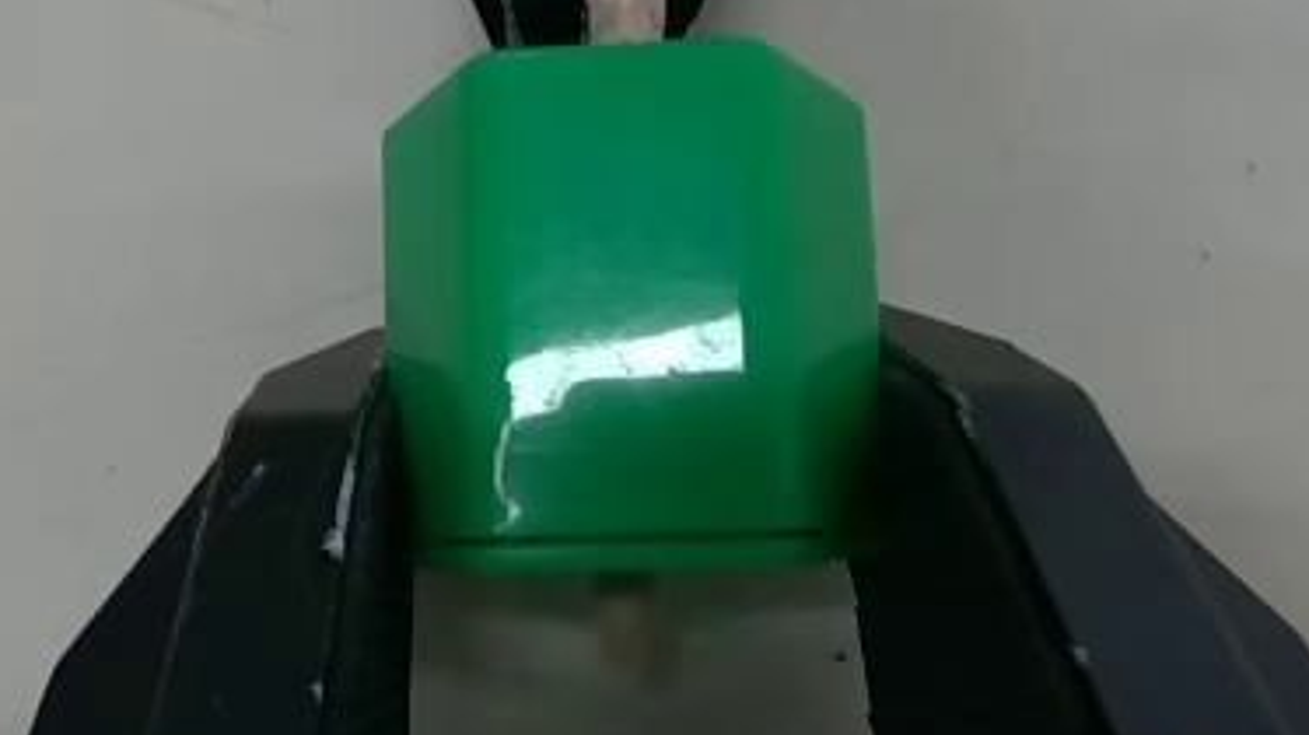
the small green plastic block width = 3.1 cm
